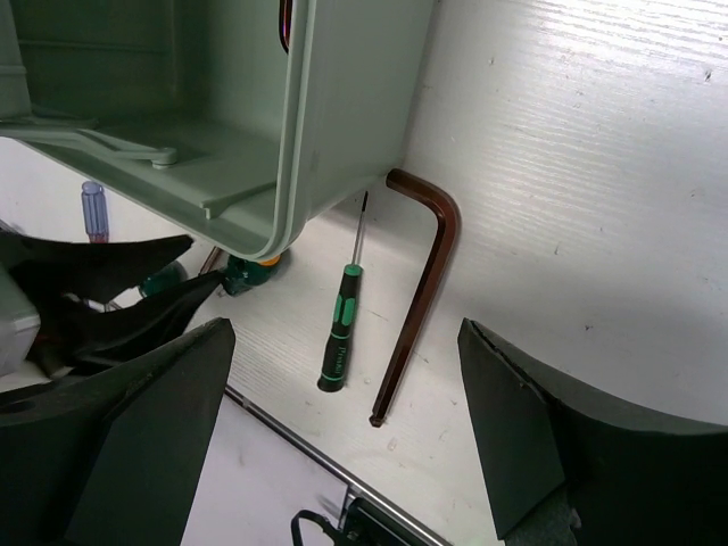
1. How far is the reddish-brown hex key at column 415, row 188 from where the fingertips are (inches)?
Approximately 4.3 inches.
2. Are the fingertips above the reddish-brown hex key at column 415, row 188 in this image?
No.
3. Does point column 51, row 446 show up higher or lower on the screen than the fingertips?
Lower.
